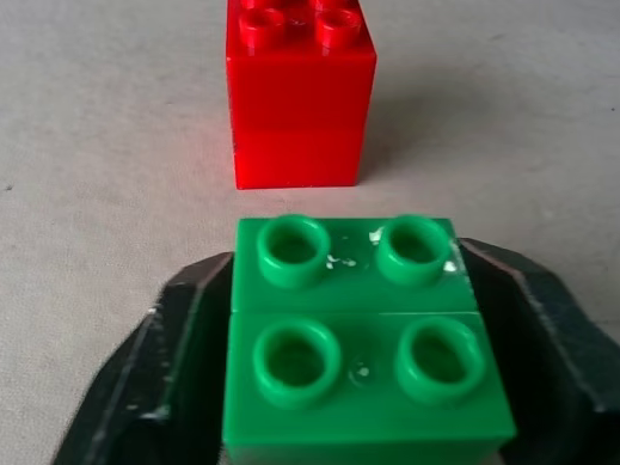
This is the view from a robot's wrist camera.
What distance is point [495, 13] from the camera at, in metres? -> 0.199
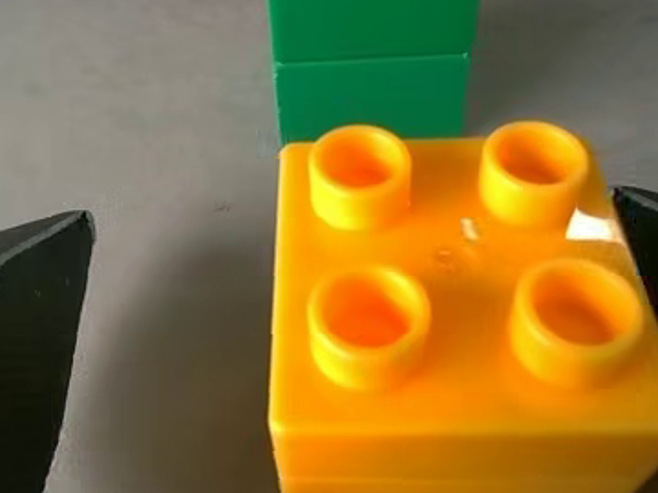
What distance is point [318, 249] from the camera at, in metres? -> 0.075
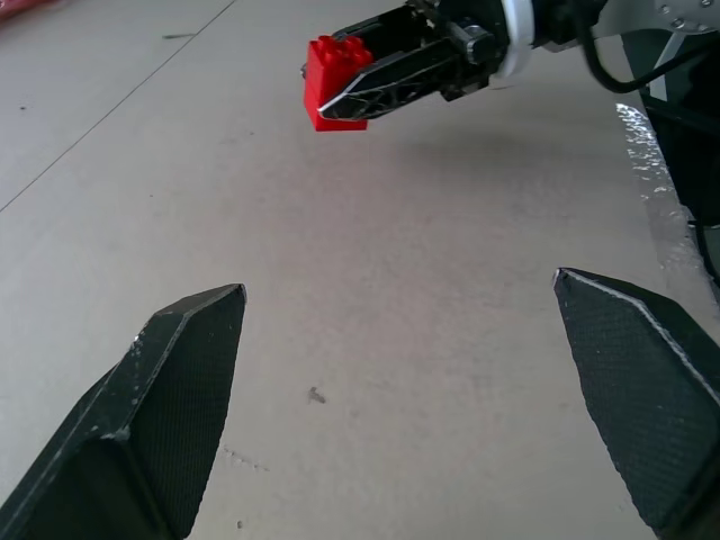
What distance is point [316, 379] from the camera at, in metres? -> 0.186
